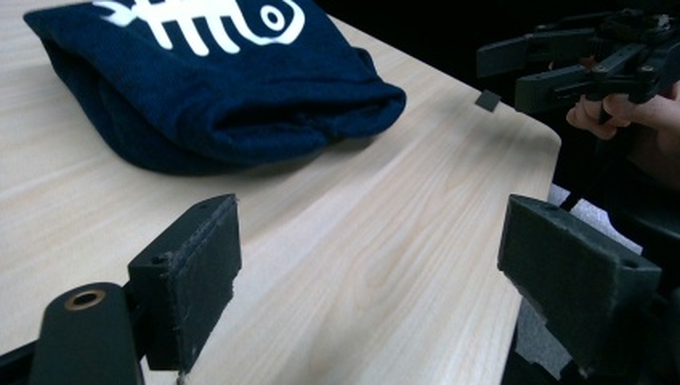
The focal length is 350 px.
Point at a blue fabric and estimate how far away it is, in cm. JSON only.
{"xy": [239, 97], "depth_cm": 16.8}
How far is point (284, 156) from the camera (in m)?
0.18
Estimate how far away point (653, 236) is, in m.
0.26
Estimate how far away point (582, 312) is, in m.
0.07
